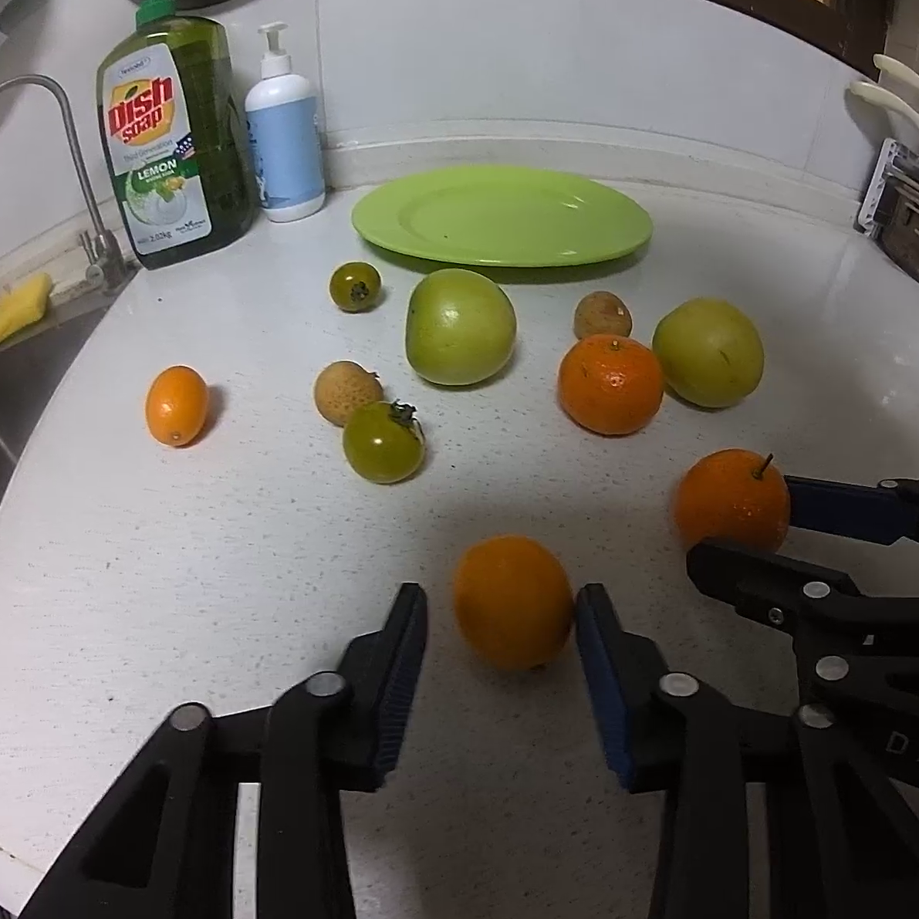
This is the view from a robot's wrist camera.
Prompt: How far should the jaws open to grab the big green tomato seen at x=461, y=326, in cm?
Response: Close to 4.5cm.

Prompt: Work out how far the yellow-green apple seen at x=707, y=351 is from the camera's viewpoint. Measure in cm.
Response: Close to 17.5cm.

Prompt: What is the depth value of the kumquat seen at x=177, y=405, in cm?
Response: Depth: 16.3cm.

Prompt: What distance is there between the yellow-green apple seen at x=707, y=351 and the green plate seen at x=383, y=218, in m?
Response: 0.246m

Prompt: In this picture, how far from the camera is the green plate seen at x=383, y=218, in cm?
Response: Looks like 29.6cm.

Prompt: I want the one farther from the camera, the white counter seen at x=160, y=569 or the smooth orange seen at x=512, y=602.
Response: the white counter

